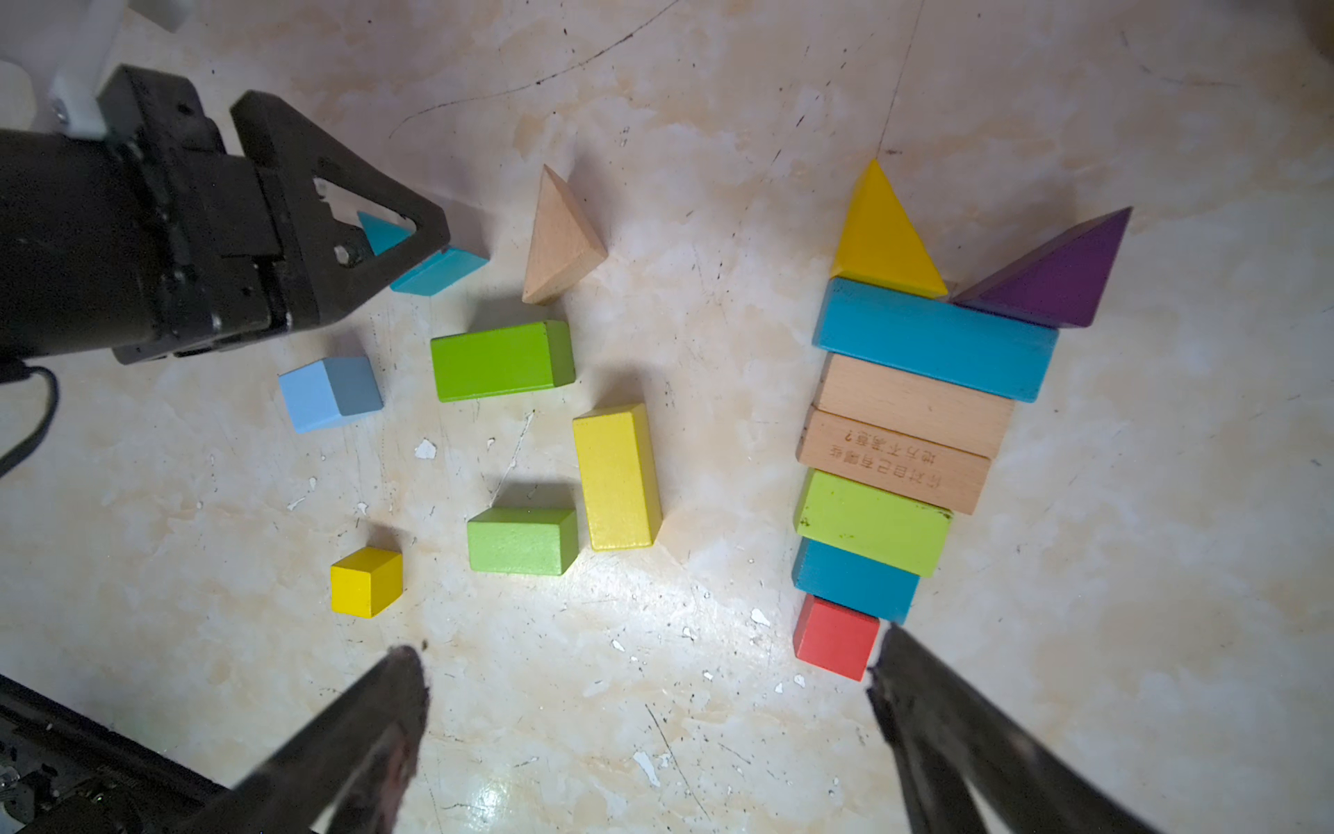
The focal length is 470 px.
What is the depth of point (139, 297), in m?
0.137
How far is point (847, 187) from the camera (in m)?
0.212
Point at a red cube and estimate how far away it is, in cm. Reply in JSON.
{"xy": [836, 632], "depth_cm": 21.7}
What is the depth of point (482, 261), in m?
0.243
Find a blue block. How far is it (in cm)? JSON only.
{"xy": [938, 340], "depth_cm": 19.7}
